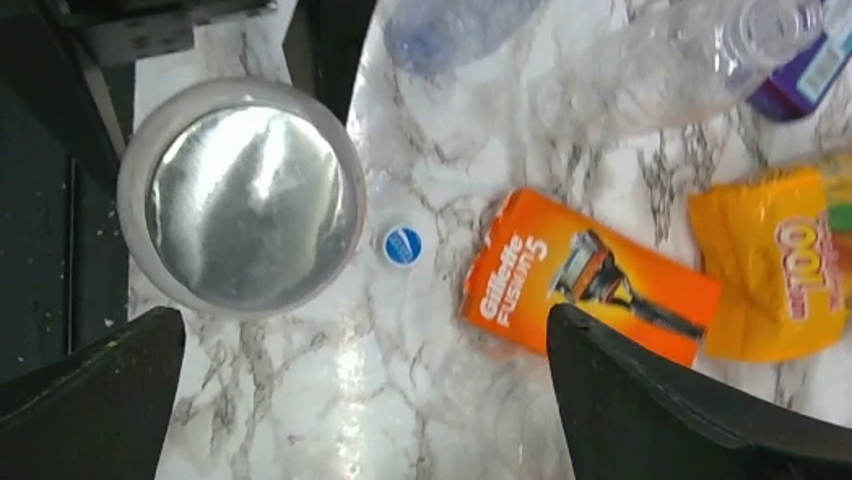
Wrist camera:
Question: Knock the small blue bottle cap at (400, 243) into the orange snack pack at (807, 249): which way does the orange snack pack at (807, 249) go on camera, right or left? Answer in JSON.
Answer: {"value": "right"}

Question: On the horizontal interval spanning the centers of the small blue bottle cap at (400, 243) and the orange snack pack at (807, 249), which end, right or left, is the orange snack pack at (807, 249) at? Answer in JSON.
Answer: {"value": "right"}

Question: If the two objects were slid sideways until they lined up along the camera's line of sight, which would block the other from view, the silver lid at (241, 192) or the orange snack pack at (807, 249)? Answer in JSON.
Answer: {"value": "the silver lid"}

